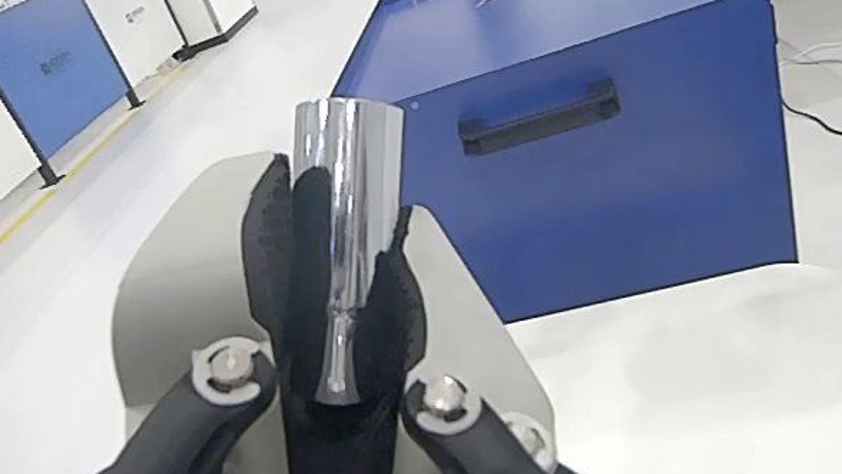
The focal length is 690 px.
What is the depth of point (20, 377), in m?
2.265
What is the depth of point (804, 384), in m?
0.469
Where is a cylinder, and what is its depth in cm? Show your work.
Pixel: (350, 138)
Opposite edges: (335, 403), (349, 99)
Size in the image = √((349 − 335)² + (403 − 99)²) = 304 px
True size ≈ 5.2 cm
Distance = focal length × true size / size in the image = 690 × 5.2 / 304 = 11.8 cm
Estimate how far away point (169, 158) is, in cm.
397.6
